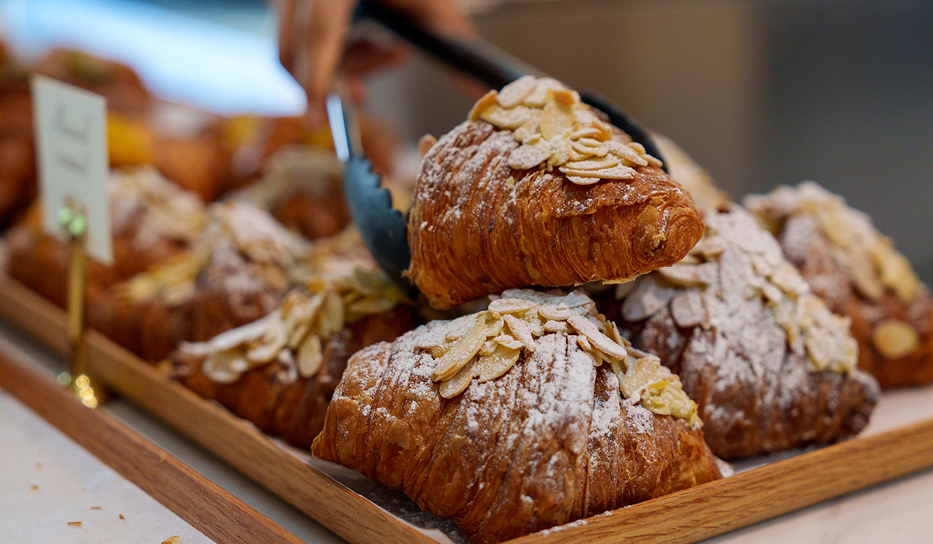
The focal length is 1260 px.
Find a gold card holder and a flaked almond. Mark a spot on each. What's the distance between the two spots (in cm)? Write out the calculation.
Gold card holder: at (76, 305), depth ≈ 64.6 cm
Flaked almond: at (603, 172), depth ≈ 46.2 cm
Difference across the image ≈ 25.6 cm
Depth difference = 64.6 − 46.2 = 18.4 cm
Distance = √(difference across the image² + depth difference²) = √(25.6² + 18.4²) = 31.5 cm
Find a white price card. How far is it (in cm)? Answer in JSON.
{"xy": [73, 158], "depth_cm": 62.7}
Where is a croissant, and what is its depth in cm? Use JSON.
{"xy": [541, 200], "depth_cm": 46.5}
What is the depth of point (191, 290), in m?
0.64
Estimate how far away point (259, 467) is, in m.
0.52
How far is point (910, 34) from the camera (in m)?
0.78
